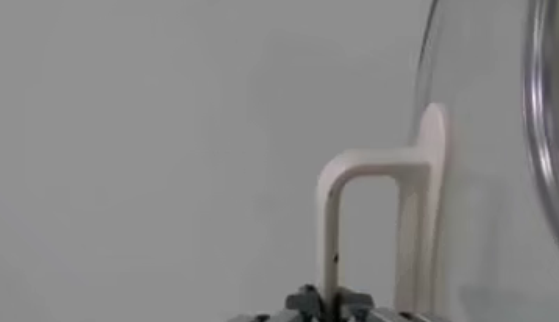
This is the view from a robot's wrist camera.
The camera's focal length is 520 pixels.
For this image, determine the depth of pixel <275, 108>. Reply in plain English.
Pixel <275, 108> lies at roughly 21.4 in from the camera.
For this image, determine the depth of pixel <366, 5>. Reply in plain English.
Pixel <366, 5> lies at roughly 20.4 in from the camera.
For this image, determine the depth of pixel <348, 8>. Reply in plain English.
Pixel <348, 8> lies at roughly 20.4 in from the camera.
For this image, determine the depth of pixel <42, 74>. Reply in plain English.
Pixel <42, 74> lies at roughly 21.2 in from the camera.
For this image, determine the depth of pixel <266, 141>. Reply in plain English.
Pixel <266, 141> lies at roughly 21.8 in from the camera.
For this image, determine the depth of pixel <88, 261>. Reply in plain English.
Pixel <88, 261> lies at roughly 23.2 in from the camera.
